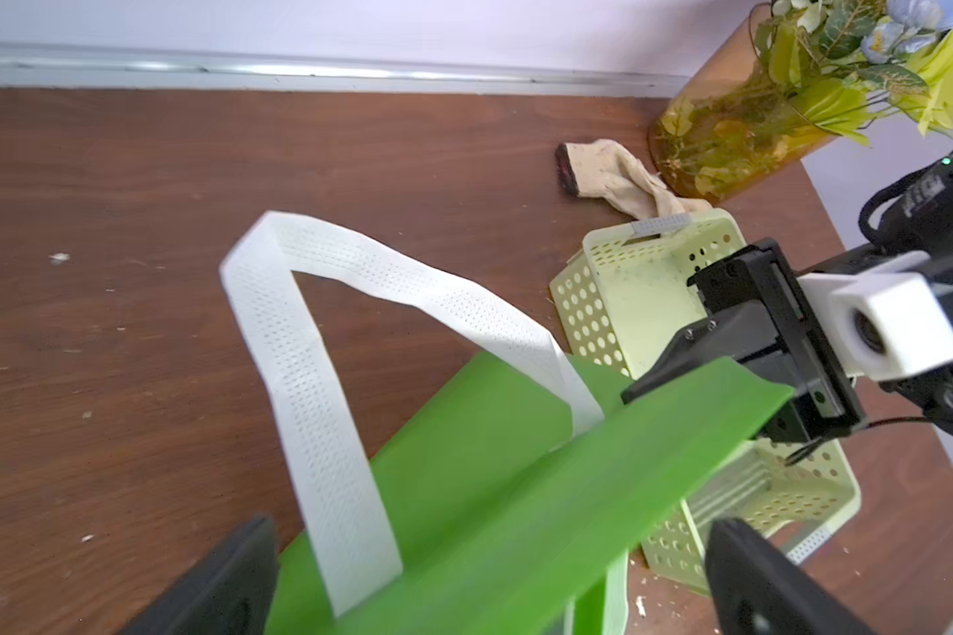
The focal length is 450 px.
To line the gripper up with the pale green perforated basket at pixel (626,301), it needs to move 6.1 in to the right.
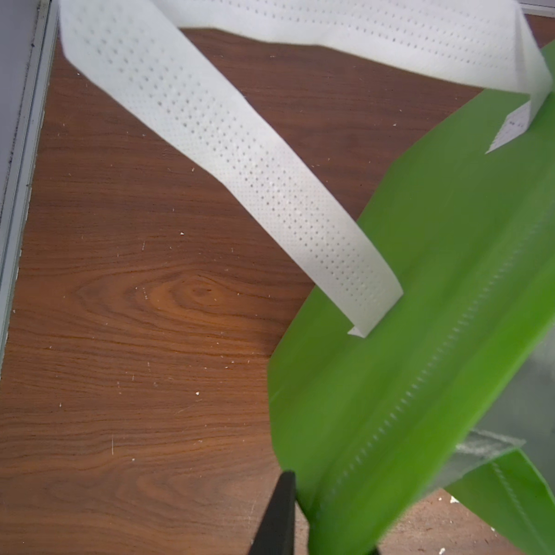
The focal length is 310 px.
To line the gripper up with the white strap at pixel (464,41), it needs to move 2.0 in to the right.
